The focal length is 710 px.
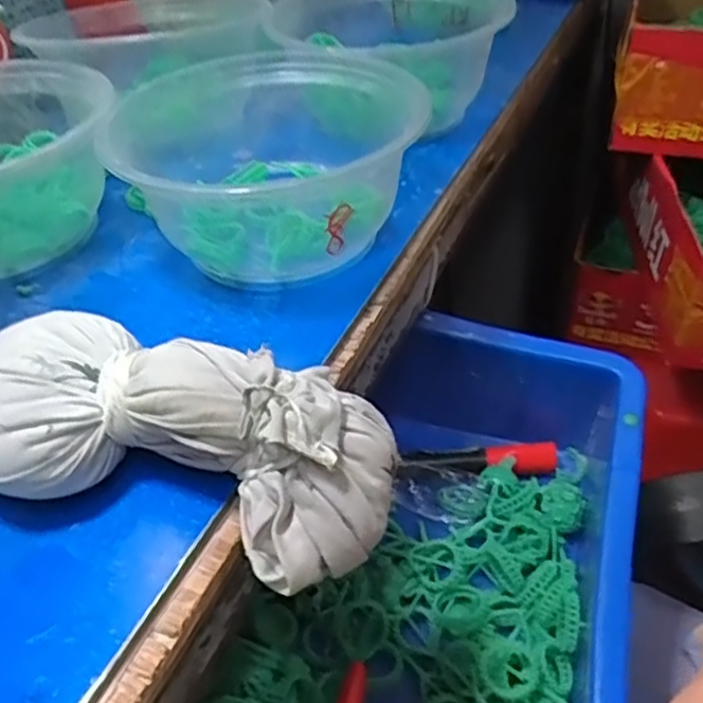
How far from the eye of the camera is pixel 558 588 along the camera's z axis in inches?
12.59

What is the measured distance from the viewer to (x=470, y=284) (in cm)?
103.2

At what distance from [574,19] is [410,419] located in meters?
0.37

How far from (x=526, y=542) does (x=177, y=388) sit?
214 millimetres

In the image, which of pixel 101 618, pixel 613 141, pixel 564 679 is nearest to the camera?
pixel 101 618

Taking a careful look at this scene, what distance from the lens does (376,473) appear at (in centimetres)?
21.3

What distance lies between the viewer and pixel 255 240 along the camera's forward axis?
0.993 feet

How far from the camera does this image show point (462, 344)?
380mm

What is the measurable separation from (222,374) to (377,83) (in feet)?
0.59

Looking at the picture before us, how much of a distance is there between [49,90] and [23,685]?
291mm

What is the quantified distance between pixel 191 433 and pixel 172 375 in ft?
0.06

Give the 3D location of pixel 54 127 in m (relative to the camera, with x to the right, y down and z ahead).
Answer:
(-0.153, -0.116, 0.369)

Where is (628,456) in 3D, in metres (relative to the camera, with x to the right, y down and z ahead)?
(0.125, 0.048, 0.322)

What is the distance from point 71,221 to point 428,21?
25.1cm

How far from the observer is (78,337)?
0.23 m

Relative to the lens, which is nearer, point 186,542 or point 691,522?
point 186,542

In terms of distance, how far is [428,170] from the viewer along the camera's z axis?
14.54 inches

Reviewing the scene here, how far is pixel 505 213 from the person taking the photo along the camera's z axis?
89.9 centimetres

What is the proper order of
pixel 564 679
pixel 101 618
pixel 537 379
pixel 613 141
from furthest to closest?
pixel 613 141
pixel 537 379
pixel 564 679
pixel 101 618

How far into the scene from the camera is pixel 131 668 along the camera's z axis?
0.619 ft

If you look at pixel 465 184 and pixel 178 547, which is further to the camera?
pixel 465 184

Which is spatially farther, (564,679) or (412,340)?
(412,340)

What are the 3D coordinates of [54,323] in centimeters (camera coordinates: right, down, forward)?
(-9.6, -0.9, 23.0)
